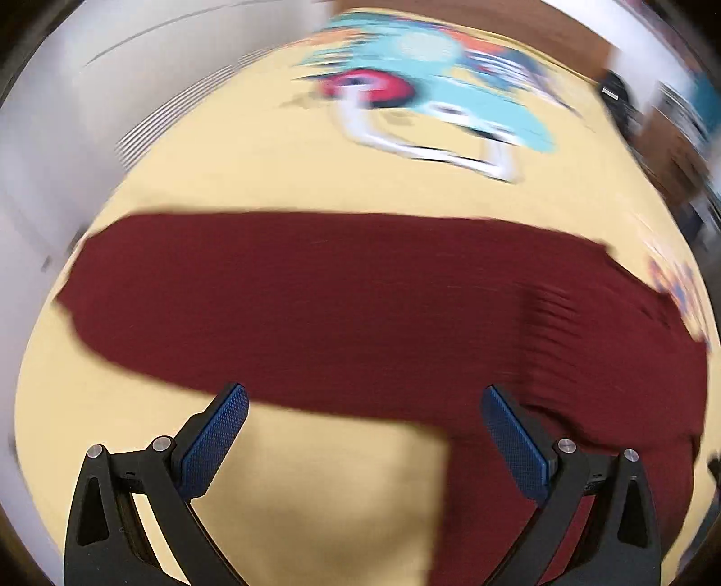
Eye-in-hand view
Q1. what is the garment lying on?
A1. A yellow printed sheet or bedspread

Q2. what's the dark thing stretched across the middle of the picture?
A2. A maroon long-sleeved garment

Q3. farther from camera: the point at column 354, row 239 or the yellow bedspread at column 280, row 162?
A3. The yellow bedspread at column 280, row 162, I'd say.

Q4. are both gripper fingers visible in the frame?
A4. Yes, both are.

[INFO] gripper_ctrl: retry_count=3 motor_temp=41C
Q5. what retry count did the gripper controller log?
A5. The logged retry count is 3.

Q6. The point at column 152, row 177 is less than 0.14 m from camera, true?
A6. No.

